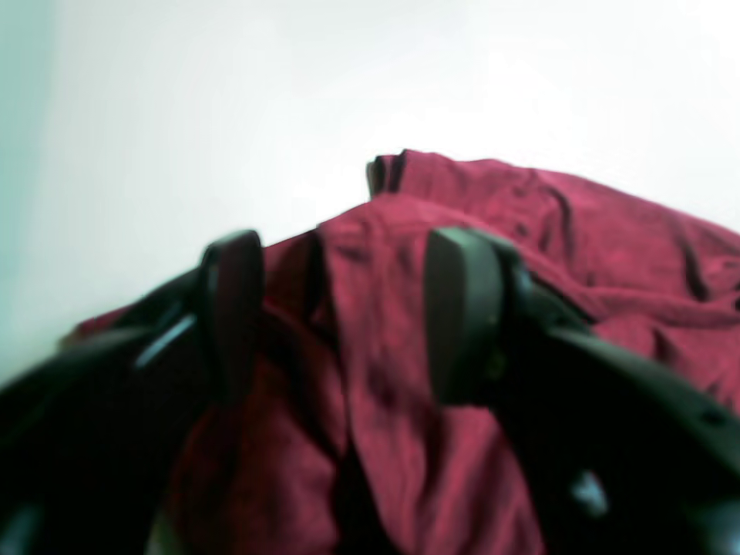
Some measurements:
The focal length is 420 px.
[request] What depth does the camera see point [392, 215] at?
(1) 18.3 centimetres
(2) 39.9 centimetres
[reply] 1
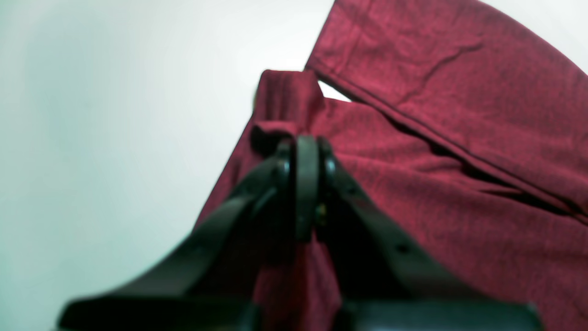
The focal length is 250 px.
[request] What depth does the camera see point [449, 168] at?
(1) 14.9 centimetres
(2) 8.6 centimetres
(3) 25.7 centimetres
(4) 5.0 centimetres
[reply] 1
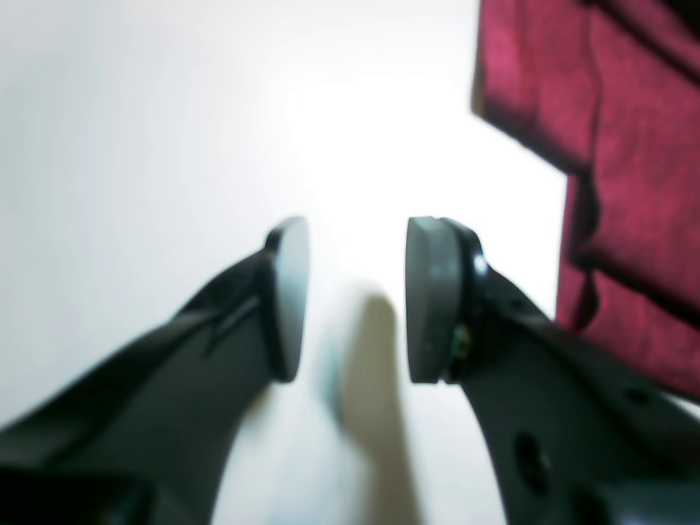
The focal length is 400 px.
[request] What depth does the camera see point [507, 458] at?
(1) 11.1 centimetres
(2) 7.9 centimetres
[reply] 2
